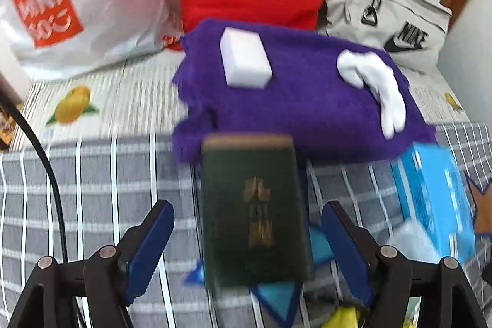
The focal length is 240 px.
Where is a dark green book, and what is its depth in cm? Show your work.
Location: (254, 209)
Edge pixels: (200, 213), (304, 206)
Span in the image = √((304 - 200)² + (213 - 206)²) = 104 px
True span ≈ 7.8 cm
Distance from the camera = focal length · true span / span in the image = 240 · 7.8 / 104 = 18.0 cm
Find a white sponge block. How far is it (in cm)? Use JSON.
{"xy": [246, 63], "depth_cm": 27.4}
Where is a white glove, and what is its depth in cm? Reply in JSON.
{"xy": [375, 86], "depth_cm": 29.3}
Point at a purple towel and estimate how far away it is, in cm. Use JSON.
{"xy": [290, 109], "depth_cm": 29.1}
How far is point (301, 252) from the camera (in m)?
0.154
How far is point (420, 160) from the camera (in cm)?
22.2
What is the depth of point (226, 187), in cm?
17.1
